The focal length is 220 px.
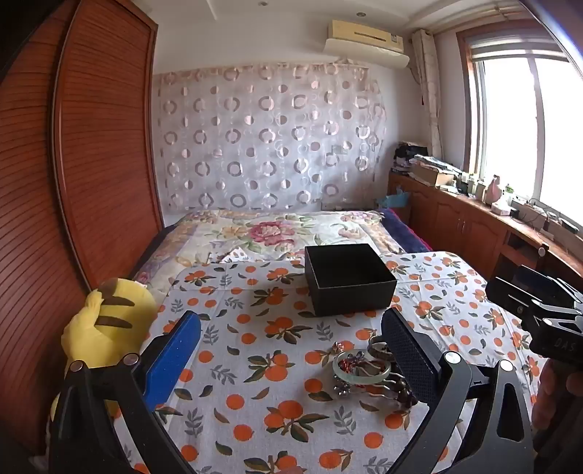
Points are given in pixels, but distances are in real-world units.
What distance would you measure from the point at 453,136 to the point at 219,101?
2261 millimetres

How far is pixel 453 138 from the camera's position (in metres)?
1.547

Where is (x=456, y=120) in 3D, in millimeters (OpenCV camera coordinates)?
(1561, -1211, 1434)

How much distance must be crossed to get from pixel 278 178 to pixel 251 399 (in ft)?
6.873

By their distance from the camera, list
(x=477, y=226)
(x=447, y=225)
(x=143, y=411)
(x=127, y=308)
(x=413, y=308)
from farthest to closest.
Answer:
(x=447, y=225)
(x=477, y=226)
(x=127, y=308)
(x=413, y=308)
(x=143, y=411)

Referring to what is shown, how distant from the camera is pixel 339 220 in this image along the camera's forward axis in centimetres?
141.5

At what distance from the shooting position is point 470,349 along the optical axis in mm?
237

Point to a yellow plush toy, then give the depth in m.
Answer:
[106,321], 0.371 m

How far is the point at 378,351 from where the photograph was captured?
240 millimetres

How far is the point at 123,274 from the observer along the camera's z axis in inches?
32.13

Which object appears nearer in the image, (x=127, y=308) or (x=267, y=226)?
(x=127, y=308)

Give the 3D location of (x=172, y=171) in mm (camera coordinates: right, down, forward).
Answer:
(-1194, -770, 1936)

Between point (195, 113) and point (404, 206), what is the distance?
216.4 cm

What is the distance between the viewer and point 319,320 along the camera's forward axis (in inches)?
12.92

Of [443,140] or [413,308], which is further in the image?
[443,140]

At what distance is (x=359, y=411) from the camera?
193 millimetres

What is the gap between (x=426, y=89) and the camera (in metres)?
1.501

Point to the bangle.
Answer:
(361,368)

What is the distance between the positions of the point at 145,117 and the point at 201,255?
872mm
